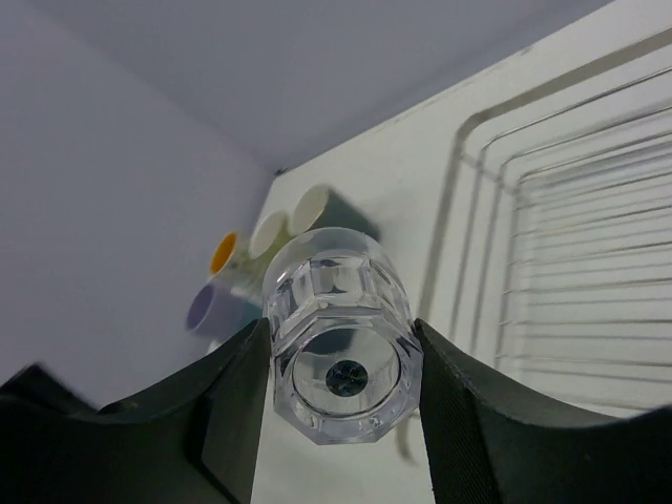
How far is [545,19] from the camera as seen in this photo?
0.527m

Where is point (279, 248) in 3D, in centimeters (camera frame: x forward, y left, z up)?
(60.1, 9.4, 1.5)

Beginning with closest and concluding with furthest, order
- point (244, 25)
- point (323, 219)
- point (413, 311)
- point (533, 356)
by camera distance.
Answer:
point (533, 356) < point (413, 311) < point (323, 219) < point (244, 25)

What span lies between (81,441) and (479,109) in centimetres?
59.2

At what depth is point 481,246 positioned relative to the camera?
1.468 feet

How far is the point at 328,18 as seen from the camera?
60.9 cm

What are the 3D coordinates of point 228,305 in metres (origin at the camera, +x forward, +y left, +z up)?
(0.577, 0.162, -0.065)

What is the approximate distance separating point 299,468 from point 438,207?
0.370 metres

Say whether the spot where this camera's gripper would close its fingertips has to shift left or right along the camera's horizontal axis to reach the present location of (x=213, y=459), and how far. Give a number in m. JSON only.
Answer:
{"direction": "left", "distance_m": 0.017}

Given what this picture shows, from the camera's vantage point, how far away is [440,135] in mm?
586

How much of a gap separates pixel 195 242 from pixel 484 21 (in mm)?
702

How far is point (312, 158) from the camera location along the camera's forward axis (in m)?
0.939

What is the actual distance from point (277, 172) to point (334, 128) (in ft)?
0.844

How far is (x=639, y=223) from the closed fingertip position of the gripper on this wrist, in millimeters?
309

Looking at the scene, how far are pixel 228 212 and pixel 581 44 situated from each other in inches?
30.17

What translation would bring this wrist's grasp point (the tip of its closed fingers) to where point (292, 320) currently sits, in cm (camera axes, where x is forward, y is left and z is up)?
(-3.2, 1.3, 0.0)

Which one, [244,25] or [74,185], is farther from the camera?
[74,185]

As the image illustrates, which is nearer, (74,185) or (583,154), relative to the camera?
(583,154)

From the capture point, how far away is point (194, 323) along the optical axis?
1.919 ft

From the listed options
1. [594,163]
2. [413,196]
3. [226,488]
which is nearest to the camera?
[226,488]

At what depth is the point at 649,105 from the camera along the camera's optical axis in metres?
0.371

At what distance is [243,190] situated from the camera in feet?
3.339

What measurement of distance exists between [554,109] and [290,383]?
46.4 centimetres

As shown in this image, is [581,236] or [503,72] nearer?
[581,236]

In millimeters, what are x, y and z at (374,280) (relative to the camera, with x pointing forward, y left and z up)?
(128, -9, -7)

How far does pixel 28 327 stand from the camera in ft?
2.339

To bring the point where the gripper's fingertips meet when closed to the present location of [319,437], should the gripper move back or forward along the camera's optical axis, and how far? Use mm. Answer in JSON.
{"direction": "back", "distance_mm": 32}
